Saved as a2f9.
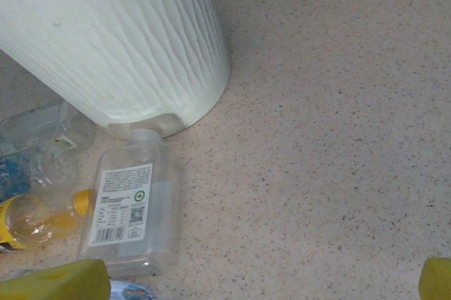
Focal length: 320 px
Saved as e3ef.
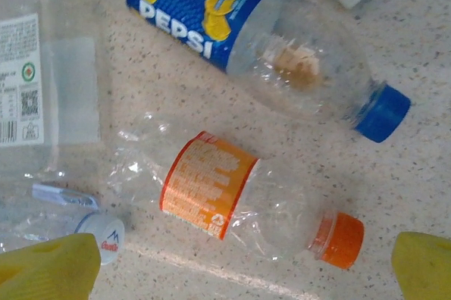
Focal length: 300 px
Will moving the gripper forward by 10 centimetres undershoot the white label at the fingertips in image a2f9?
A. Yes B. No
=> A. Yes
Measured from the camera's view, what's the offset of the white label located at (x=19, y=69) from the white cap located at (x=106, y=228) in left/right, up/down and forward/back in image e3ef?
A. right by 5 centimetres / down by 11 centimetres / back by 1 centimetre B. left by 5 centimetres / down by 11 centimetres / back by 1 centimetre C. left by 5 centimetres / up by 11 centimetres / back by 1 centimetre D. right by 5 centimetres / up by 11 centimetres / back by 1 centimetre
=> C. left by 5 centimetres / up by 11 centimetres / back by 1 centimetre
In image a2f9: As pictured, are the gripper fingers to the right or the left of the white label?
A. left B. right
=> B. right
